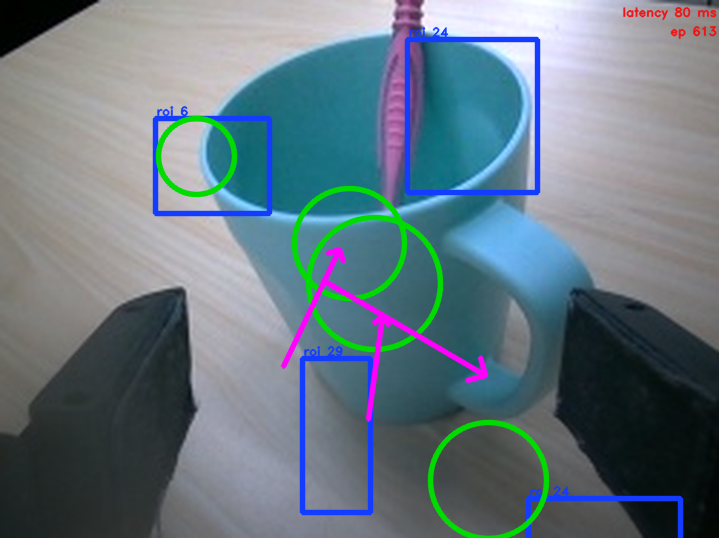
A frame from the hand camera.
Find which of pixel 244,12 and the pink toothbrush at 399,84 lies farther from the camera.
pixel 244,12
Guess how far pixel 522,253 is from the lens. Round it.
about 13 centimeters
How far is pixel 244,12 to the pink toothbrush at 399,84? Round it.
about 35 centimeters
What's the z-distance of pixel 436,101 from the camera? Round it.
about 20 centimeters
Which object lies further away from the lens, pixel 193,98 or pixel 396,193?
pixel 193,98
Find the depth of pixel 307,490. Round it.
about 20 centimeters
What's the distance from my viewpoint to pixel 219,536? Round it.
about 19 centimeters
